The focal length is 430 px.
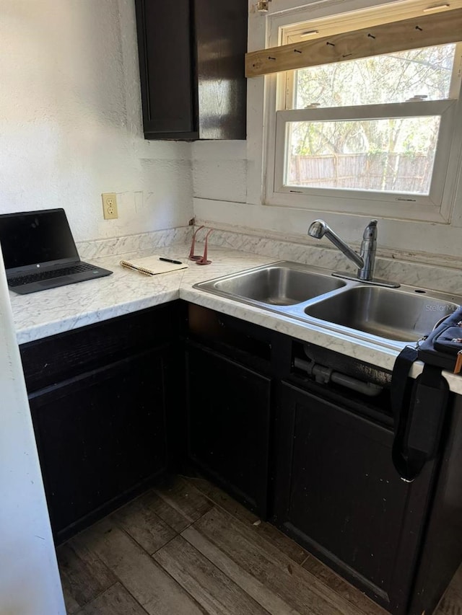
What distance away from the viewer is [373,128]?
164 cm

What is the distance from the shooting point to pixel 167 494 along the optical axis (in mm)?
1817

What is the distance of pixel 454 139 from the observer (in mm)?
1435

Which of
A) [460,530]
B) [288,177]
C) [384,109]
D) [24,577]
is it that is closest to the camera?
[24,577]

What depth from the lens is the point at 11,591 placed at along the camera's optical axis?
915mm

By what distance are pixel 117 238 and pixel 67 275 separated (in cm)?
43

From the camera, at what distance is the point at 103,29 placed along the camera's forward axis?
178 centimetres

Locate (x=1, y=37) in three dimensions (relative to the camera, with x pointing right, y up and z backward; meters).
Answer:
(-0.82, 0.97, -1.52)

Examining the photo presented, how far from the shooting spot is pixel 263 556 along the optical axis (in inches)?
60.7

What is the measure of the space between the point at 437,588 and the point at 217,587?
695 millimetres

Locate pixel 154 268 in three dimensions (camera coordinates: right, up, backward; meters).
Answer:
(-0.32, 0.16, -1.77)

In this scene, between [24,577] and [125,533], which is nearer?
[24,577]

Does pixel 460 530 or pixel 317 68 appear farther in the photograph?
pixel 317 68

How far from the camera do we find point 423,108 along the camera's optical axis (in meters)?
1.48

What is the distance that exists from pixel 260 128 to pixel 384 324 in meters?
1.03

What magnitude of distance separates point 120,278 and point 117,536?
988 millimetres

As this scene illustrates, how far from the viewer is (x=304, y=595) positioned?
1411mm

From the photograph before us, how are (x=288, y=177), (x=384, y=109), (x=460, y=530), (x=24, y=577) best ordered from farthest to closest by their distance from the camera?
(x=288, y=177) > (x=384, y=109) > (x=460, y=530) > (x=24, y=577)

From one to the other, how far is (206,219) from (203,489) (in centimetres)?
133

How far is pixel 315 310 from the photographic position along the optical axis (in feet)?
4.75

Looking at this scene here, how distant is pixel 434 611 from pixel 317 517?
46cm

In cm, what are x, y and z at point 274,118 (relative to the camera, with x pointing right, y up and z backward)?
(19, 84, -188)
